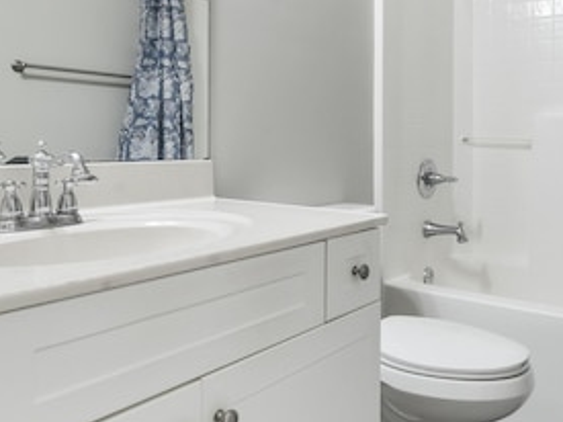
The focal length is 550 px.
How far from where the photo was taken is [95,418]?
691 mm

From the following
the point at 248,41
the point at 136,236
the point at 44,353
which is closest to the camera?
the point at 44,353

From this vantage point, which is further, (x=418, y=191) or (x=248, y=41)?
(x=418, y=191)

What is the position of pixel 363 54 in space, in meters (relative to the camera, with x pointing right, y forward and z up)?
(0.29, 1.87, 0.55)

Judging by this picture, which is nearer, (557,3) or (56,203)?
(56,203)

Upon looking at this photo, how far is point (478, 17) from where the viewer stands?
2305 mm

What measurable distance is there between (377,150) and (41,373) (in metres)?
1.47

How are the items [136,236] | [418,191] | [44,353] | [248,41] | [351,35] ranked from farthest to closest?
[418,191], [351,35], [248,41], [136,236], [44,353]

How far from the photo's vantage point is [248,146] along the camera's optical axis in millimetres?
1524

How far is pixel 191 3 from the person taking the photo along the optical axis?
1.38m

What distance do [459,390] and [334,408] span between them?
41 centimetres

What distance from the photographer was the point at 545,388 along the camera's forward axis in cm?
167

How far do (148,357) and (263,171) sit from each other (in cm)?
89

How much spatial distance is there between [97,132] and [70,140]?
0.19ft

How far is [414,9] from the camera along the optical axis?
2.05 meters

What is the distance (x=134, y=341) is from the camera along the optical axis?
72cm

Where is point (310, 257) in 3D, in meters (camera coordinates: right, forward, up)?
(0.05, 0.95, -0.07)

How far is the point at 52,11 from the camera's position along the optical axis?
1.17 metres

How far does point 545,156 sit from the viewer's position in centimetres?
213

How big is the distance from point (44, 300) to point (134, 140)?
729 mm

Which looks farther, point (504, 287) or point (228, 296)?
point (504, 287)

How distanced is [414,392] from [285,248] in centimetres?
64

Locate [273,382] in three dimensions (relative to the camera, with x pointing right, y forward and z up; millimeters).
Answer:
(-5, 898, -260)
